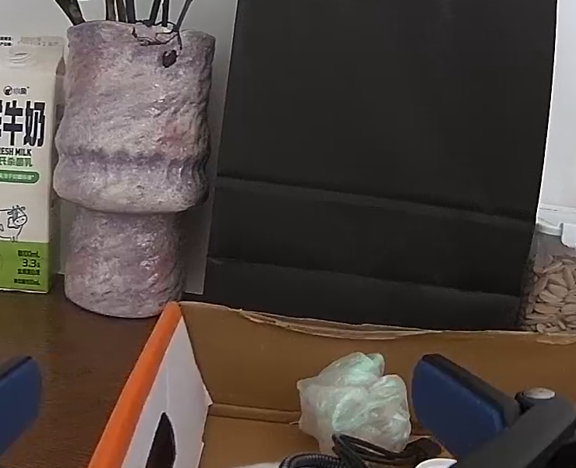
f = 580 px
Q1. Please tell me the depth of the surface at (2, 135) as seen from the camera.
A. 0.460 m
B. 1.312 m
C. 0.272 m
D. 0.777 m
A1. A.

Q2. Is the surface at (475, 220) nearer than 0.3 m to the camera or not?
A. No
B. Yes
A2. A.

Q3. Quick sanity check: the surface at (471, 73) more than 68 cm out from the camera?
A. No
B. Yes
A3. A.

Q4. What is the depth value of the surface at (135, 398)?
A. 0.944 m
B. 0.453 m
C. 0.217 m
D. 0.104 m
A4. C.

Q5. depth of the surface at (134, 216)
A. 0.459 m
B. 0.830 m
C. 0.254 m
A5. A.

